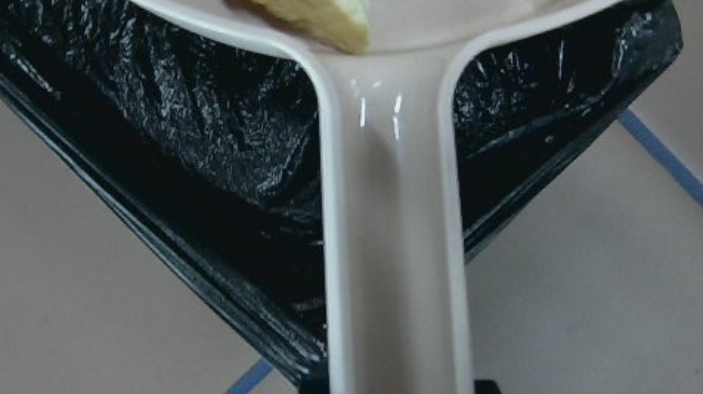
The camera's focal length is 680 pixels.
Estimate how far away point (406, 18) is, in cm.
21.6
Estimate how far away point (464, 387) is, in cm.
14.0
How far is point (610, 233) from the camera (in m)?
0.41
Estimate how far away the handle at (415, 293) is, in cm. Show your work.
Physical size: about 2.9 cm
Opposite edges: (327, 299), (464, 291)
Size in the image = sqrt((464 - 327)^2 + (299 - 291)^2) = 137 px
Depth = focal length * physical size / size in the image = 680 * 2.9 / 137 = 14.4 cm
